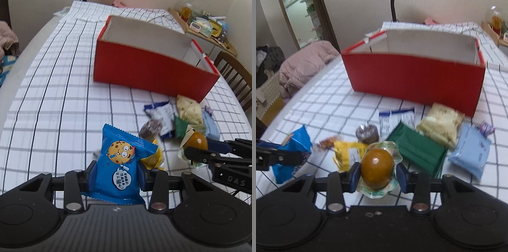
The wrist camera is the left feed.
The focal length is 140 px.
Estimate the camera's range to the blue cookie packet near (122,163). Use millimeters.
Approximately 136 mm.
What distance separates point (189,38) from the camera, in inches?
Looks like 15.2 in.
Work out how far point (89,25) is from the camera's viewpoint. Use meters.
Roughly 0.513 m.
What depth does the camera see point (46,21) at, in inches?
It's 31.0 in away.
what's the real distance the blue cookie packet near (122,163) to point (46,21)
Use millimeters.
Estimated: 1235 mm.
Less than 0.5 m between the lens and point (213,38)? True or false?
False.
